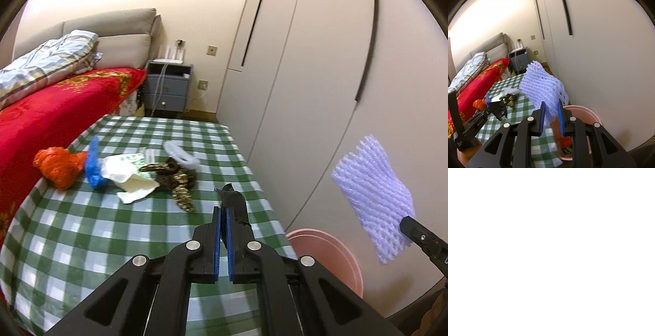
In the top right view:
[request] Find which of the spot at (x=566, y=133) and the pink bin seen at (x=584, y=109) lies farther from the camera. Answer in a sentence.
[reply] Of the pair the spot at (x=566, y=133) and the pink bin seen at (x=584, y=109), the one farther out is the pink bin seen at (x=584, y=109).
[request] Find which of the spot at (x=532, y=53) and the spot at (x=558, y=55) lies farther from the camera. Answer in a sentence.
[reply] Of the pair the spot at (x=532, y=53) and the spot at (x=558, y=55), the one farther out is the spot at (x=532, y=53).
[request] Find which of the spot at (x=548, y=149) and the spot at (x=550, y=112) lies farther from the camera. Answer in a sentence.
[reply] Of the pair the spot at (x=548, y=149) and the spot at (x=550, y=112), the one farther out is the spot at (x=548, y=149).
